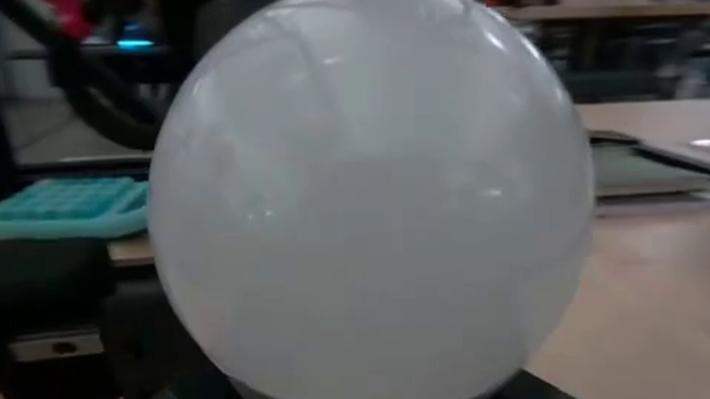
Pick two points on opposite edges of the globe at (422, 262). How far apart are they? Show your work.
Real size: about 5.6 cm
Endpoints: (156, 262), (583, 262)
Apparent size = 583 - 156 = 427 px
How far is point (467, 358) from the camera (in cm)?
6.0
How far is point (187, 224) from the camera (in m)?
0.062
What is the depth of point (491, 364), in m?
0.061
